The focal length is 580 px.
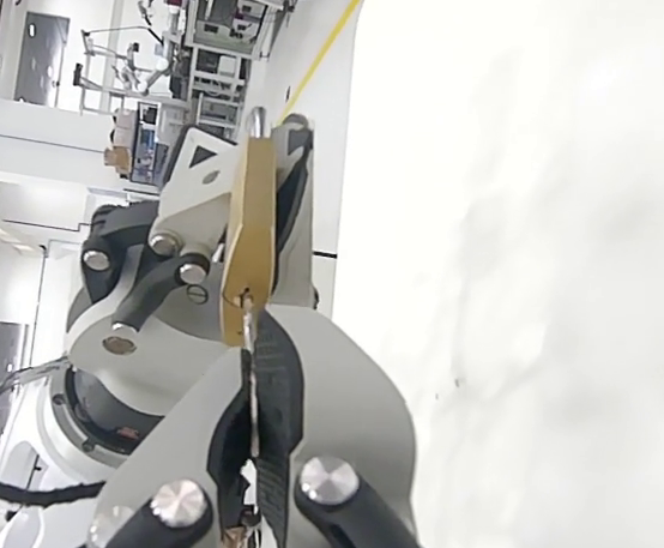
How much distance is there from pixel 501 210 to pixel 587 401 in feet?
0.428

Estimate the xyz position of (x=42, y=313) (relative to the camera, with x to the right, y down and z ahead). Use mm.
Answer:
(-3428, 427, 6487)

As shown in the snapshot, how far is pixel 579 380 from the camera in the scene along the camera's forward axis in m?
0.274

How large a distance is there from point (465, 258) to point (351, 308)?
0.188 meters

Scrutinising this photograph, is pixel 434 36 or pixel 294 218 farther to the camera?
pixel 434 36

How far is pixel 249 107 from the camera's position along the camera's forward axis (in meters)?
5.975

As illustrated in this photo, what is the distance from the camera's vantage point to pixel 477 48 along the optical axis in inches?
16.73

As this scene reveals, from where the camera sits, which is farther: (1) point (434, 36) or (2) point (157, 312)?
(1) point (434, 36)

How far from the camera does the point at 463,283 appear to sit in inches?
15.14

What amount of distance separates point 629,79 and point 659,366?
0.126 m

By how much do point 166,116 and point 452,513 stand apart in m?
6.248

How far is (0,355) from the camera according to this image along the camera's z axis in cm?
632.6

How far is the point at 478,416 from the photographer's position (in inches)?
13.45

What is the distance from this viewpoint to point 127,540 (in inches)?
3.19

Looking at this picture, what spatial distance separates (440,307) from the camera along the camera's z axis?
40.9 cm

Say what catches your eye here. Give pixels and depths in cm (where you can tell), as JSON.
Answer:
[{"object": "key", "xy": [252, 383], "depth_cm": 12.7}, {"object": "lock", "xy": [251, 233]}]

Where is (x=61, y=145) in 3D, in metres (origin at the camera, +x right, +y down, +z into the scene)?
(-2.643, -1.316, 5.540)
